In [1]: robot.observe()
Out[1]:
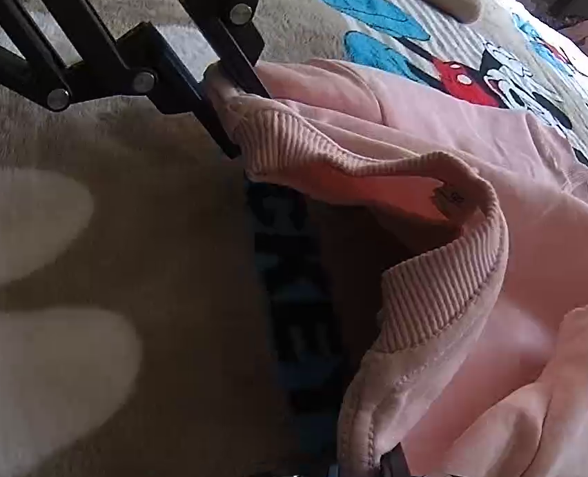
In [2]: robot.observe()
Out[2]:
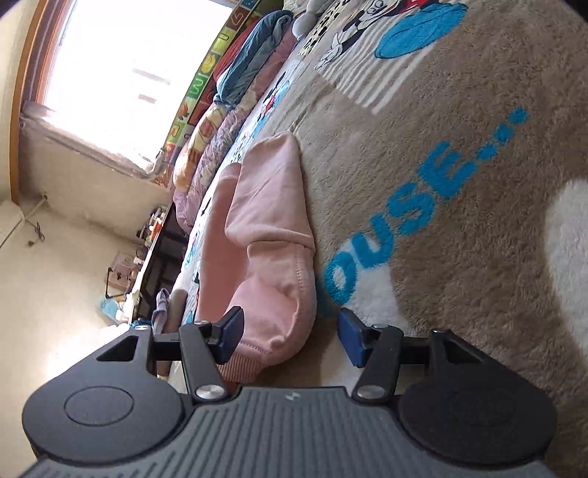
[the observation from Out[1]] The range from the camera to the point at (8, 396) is 5 in.
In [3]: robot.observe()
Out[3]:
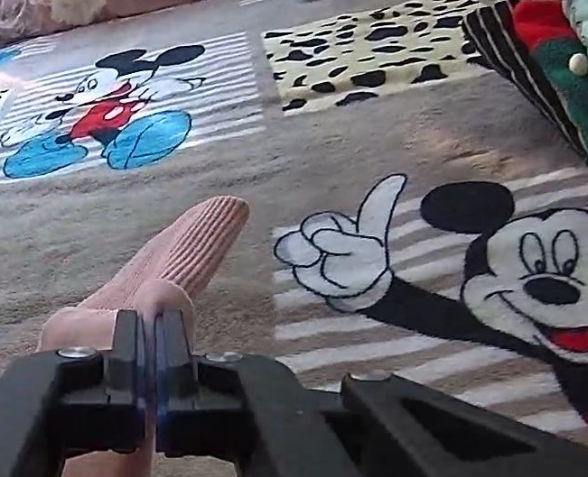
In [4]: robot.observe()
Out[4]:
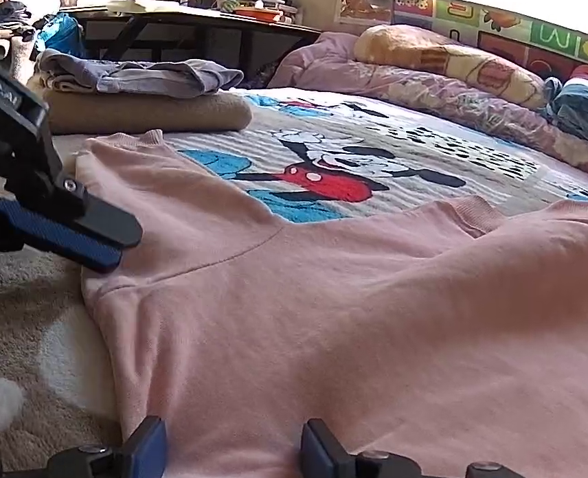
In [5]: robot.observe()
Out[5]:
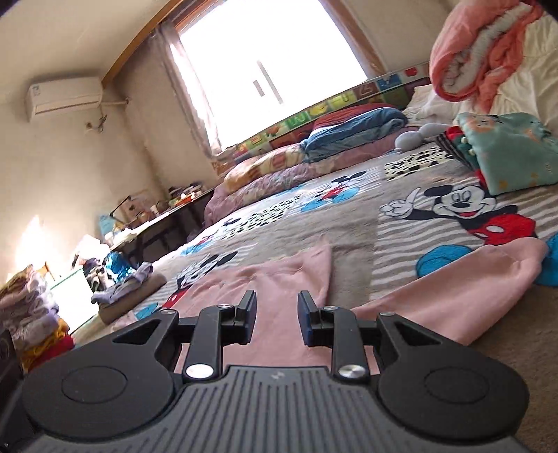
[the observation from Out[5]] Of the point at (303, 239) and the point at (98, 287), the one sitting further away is the point at (98, 287).
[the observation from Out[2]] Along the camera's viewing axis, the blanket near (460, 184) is 4 in out.
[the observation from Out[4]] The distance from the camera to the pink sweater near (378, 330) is 7 in.
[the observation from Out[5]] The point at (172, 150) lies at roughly 85 in from the camera.
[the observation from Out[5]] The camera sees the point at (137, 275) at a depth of 25 in.
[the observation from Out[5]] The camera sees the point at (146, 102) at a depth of 80 in.
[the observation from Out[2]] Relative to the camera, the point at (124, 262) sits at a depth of 82 in.
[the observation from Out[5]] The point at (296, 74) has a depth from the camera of 64 in.
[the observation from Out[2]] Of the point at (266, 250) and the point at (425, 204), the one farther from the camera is the point at (266, 250).
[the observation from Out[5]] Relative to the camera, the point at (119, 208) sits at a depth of 76 in.
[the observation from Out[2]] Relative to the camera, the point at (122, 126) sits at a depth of 63 in.
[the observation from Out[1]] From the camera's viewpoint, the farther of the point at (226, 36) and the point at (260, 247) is the point at (260, 247).
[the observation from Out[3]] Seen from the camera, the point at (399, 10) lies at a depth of 30 in.
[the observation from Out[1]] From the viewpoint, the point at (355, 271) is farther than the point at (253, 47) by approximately 2 in.
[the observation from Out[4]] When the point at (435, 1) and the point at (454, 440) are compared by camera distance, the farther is the point at (435, 1).
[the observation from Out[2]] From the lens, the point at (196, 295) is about 21 in away.
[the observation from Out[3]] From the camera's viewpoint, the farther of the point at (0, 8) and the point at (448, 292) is the point at (0, 8).
